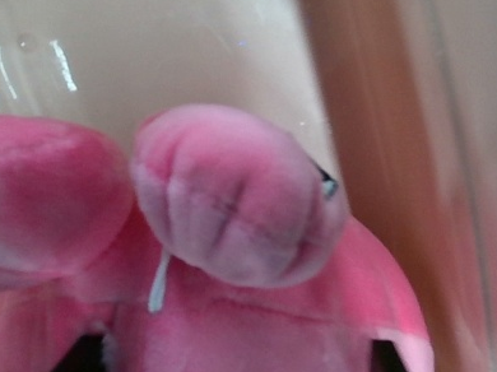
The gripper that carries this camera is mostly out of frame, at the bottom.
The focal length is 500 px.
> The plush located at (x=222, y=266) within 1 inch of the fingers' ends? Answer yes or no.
no
